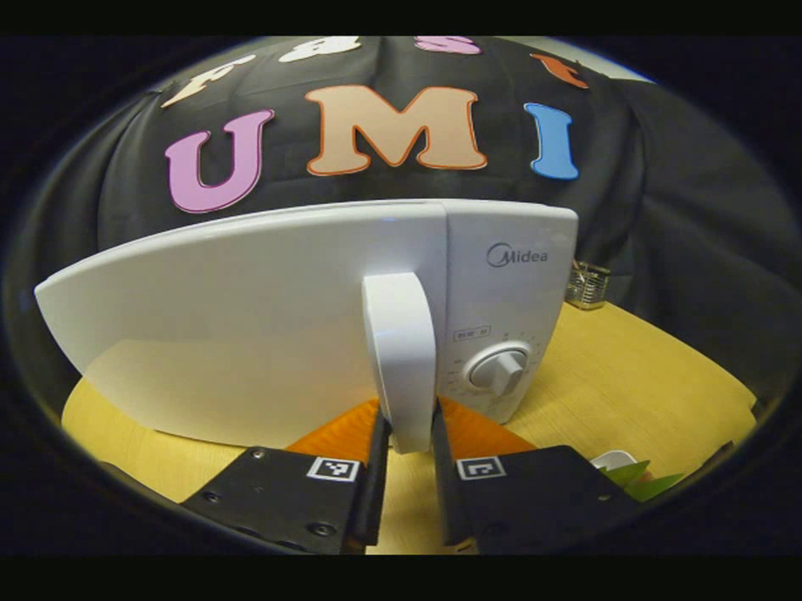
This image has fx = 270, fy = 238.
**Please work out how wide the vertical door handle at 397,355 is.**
23 mm

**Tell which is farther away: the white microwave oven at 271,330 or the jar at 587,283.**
the jar

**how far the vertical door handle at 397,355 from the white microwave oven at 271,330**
65 mm

